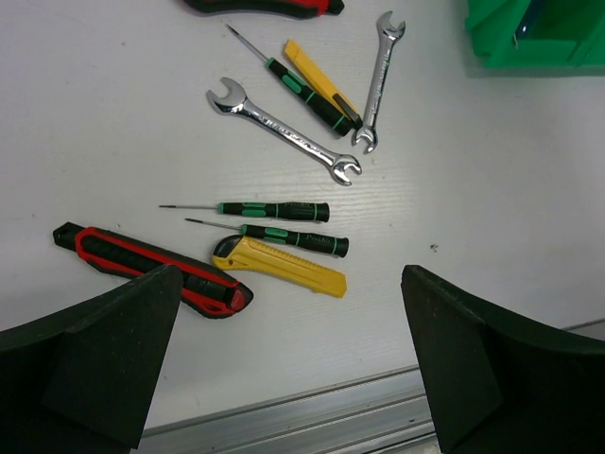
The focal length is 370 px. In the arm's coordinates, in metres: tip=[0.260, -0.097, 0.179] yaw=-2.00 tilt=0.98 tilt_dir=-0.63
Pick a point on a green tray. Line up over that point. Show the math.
Green tray: pixel (568, 35)
Going straight down, the gripper lands at: (244, 265)
Gap right in the picture ≈ 0.347 m
Gap up in the picture ≈ 0.244 m
Picture right, in the arm's axes = (cos(yaw), sin(yaw)) = (cos(-2.00), sin(-2.00)) = (-0.416, -0.909)
Picture up, in the arm's axes = (-sin(yaw), cos(yaw)) = (0.909, -0.416)
Move = gap right · picture right + gap up · picture up = 0.347 · (-0.416, -0.909) + 0.244 · (0.909, -0.416) = (0.077, -0.417) m
Target = tip + move = (0.260, -0.097) + (0.077, -0.417) = (0.337, -0.514) m
Length of the move = √(0.077² + (-0.417)²) = 0.424 m
Lined up already (within 0.02 m)? 0.424 ≥ 0.02, so no
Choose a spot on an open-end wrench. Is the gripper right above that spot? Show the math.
Open-end wrench: pixel (236, 103)
Going straight down, the gripper lands at: (244, 265)
Gap right in the picture ≈ -0.006 m
Gap up in the picture ≈ 0.141 m
Picture right, in the arm's axes = (cos(yaw), sin(yaw)) = (cos(-2.00), sin(-2.00)) = (-0.416, -0.909)
Picture up, in the arm's axes = (-sin(yaw), cos(yaw)) = (0.909, -0.416)
Move = gap right · picture right + gap up · picture up = -0.006 · (-0.416, -0.909) + 0.141 · (0.909, -0.416) = (0.131, -0.053) m
Target = tip + move = (0.260, -0.097) + (0.131, -0.053) = (0.391, -0.150) m
Length of the move = √(0.131² + (-0.053)²) = 0.141 m
Lined up (within 0.02 m)? 0.141 ≥ 0.02, so no
